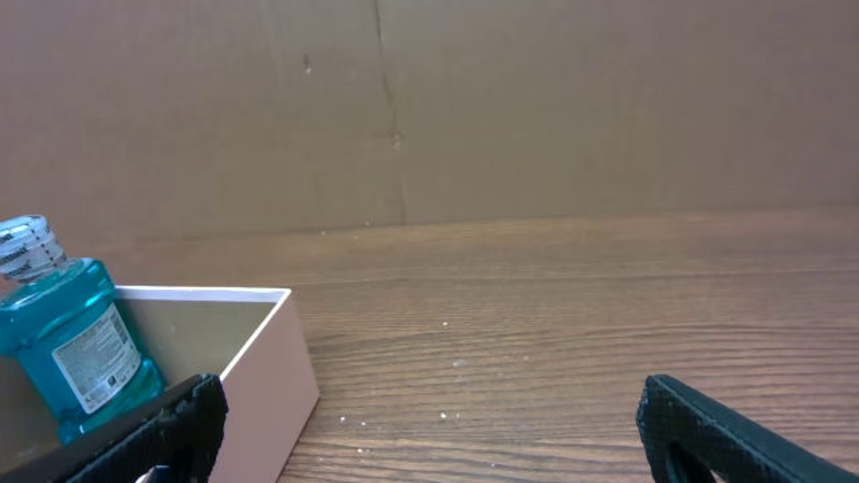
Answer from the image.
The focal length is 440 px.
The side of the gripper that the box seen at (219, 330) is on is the left.
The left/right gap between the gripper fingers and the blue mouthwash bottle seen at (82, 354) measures 23 cm left.
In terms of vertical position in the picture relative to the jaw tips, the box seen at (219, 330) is further up.
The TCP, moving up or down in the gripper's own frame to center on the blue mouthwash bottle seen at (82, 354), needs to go 12 cm down.
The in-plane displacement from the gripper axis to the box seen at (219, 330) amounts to 16 cm left and 13 cm down.
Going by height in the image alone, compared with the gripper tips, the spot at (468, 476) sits lower.
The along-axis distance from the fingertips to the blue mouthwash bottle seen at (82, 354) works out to 16 cm.
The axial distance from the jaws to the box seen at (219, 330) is 21 cm.
